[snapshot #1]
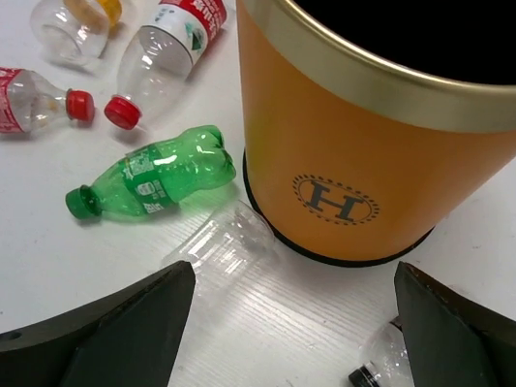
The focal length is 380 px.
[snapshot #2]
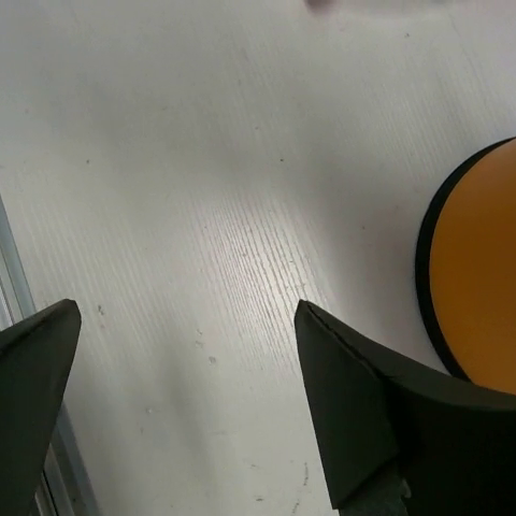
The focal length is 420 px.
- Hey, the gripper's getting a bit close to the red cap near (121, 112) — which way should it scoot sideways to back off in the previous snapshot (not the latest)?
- right
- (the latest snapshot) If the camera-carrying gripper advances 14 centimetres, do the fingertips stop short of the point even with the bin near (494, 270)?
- no
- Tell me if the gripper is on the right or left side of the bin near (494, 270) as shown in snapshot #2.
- left
